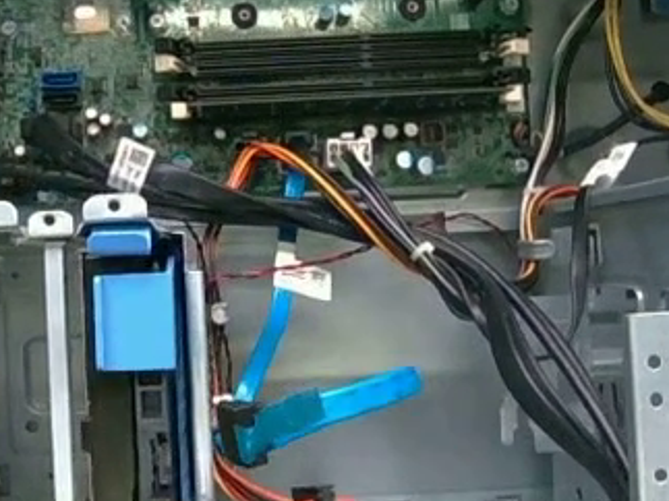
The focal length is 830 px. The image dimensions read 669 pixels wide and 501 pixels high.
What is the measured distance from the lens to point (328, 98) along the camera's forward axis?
1.104ft

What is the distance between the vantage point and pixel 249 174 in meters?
0.33

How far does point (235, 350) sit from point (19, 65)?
161 millimetres

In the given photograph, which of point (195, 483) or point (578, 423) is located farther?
point (578, 423)

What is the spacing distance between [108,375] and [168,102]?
0.512 feet

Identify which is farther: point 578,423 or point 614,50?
point 614,50

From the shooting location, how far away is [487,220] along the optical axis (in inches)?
15.08

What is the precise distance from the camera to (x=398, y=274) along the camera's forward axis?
15.33 inches

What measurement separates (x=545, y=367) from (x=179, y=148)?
17.5 cm

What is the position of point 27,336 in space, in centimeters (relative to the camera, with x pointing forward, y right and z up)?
(36.1, -14.0, -3.9)

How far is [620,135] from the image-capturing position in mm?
394

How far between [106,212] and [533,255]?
0.20 metres

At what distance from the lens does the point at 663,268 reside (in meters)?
0.28

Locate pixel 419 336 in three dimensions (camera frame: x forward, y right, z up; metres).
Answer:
(0.390, 0.038, -0.040)

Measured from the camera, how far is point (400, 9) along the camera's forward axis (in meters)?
0.37

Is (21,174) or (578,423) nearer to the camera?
(578,423)

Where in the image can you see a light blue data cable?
[315,404]

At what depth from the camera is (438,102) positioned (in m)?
0.36
